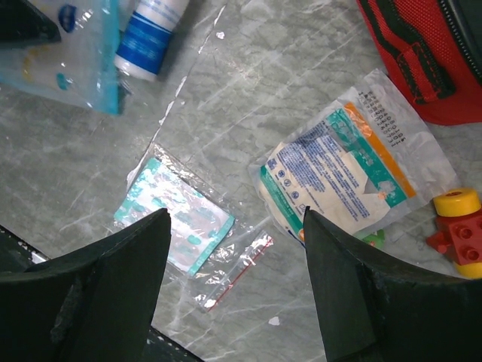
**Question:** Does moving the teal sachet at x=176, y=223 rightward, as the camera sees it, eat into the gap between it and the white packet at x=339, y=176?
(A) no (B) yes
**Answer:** B

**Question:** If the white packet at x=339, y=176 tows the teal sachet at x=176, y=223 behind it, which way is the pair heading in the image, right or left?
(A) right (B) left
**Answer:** A

